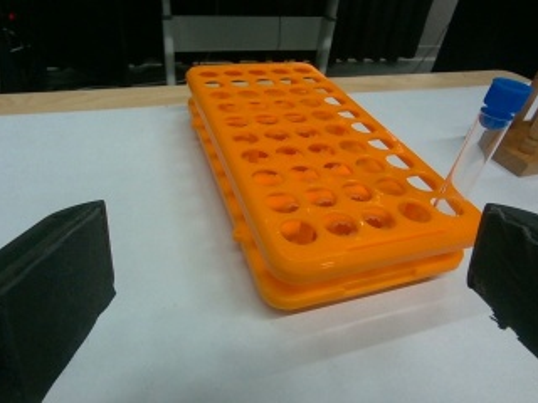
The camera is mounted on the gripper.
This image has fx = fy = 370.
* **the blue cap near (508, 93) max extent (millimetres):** 21
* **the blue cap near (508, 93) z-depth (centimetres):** 15.6
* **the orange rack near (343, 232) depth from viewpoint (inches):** 7.4
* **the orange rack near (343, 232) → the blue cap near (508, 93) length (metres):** 0.095
